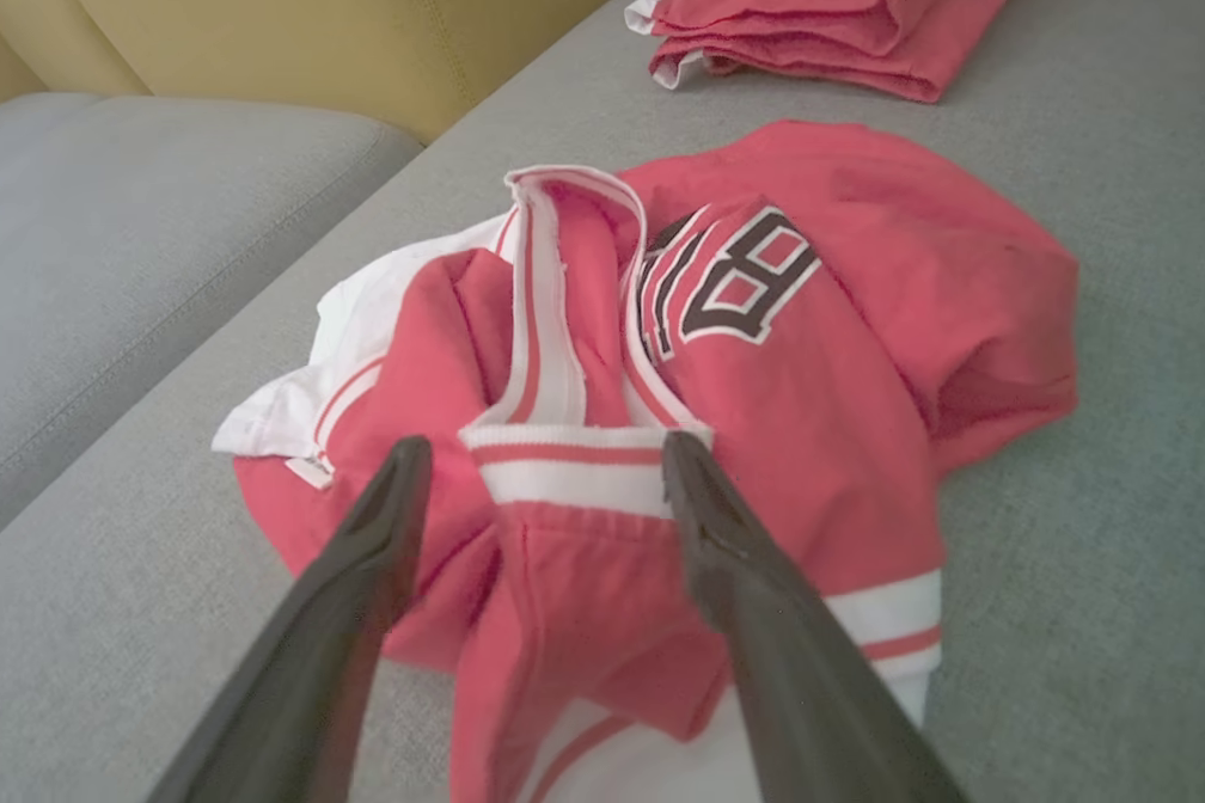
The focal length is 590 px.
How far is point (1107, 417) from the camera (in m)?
0.167
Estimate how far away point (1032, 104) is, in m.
0.246
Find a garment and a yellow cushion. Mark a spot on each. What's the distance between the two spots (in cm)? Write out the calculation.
Garment: pixel (866, 14), depth ≈ 25.5 cm
Yellow cushion: pixel (43, 14), depth ≈ 131.0 cm
Offset across the image ≈ 152.3 cm
Depth offset = 131.0 - 25.5 = 105.5 cm
Total distance = sqrt(offset across the image^2 + depth offset^2) = sqrt(152.3^2 + 105.5^2) = 185.3 cm
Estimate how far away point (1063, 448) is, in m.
0.165
